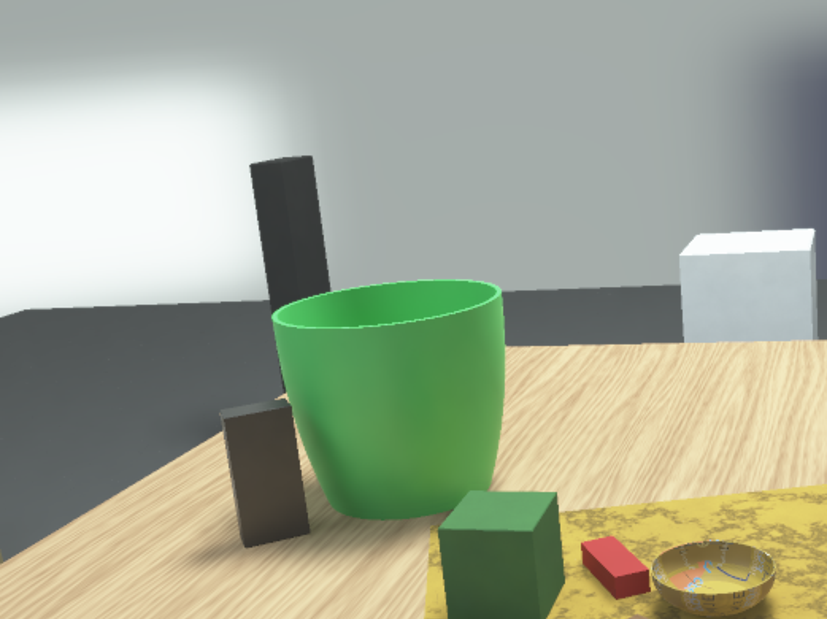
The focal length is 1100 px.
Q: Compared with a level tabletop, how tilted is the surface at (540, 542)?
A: 89°
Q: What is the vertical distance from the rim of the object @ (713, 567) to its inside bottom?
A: 27 mm
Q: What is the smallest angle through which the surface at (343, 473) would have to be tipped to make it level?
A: 76°
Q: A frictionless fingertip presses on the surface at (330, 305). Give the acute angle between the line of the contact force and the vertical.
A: 89°
